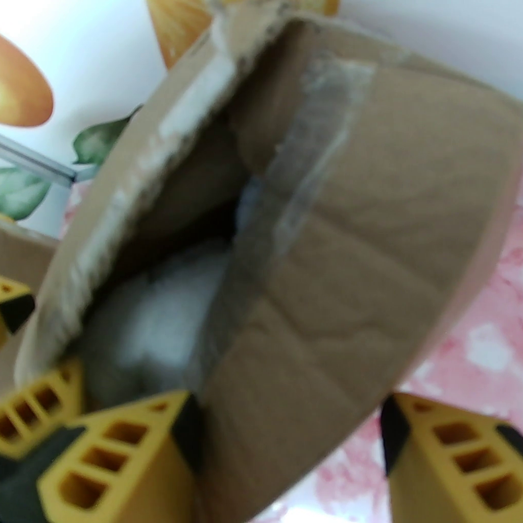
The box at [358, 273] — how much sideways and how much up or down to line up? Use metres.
Right by 0.01 m, up by 0.05 m
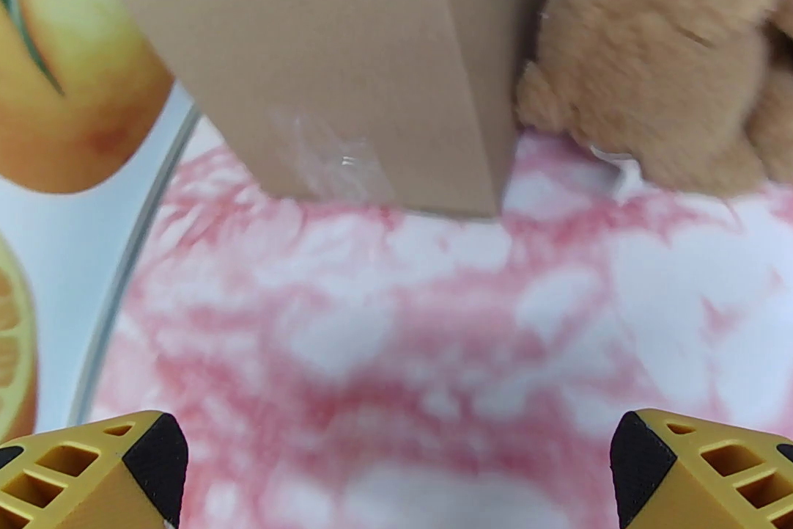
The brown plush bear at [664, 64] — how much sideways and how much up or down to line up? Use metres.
Right by 0.11 m, up by 0.06 m
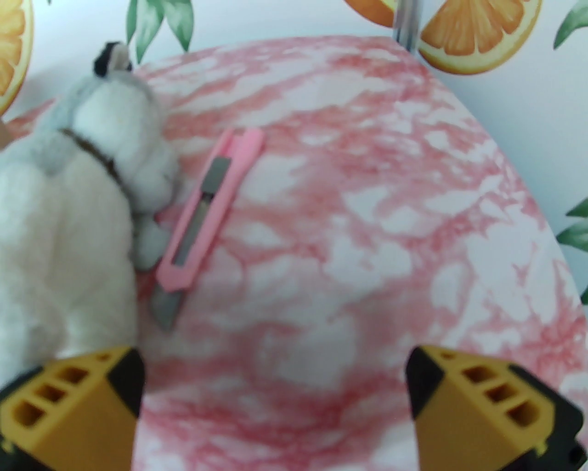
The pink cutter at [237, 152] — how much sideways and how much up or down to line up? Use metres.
Left by 0.03 m, up by 0.02 m
